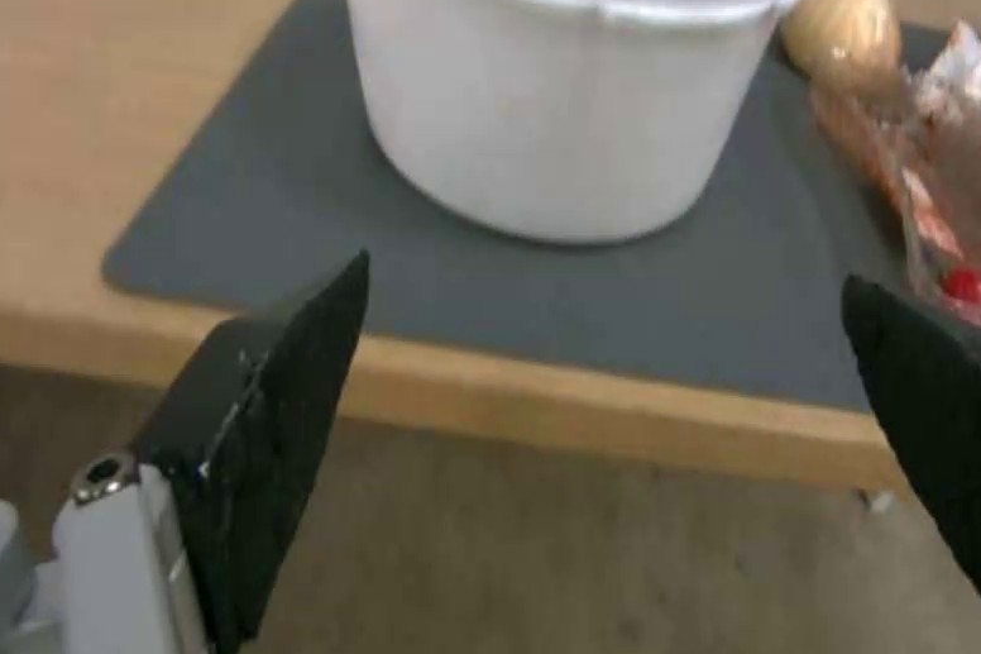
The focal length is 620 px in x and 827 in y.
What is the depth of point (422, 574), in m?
1.01
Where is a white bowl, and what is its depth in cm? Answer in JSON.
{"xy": [556, 48], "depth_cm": 22.5}
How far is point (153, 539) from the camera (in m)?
0.07
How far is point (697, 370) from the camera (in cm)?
25.1
